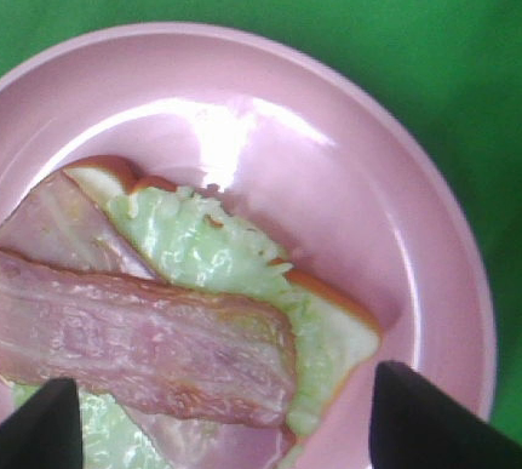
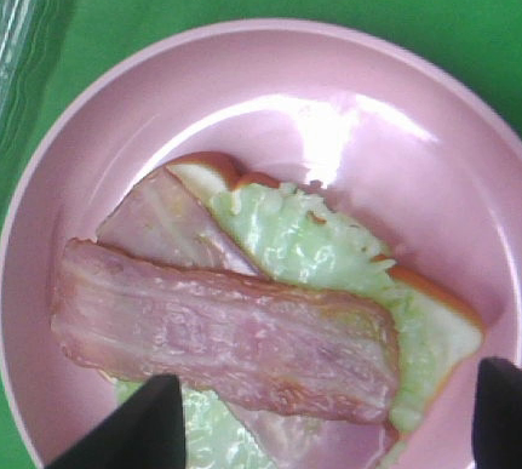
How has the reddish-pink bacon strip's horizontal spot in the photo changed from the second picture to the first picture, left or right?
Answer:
left
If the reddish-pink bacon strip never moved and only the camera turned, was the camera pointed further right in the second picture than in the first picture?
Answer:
no
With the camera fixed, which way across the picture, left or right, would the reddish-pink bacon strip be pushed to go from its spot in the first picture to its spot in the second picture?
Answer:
right
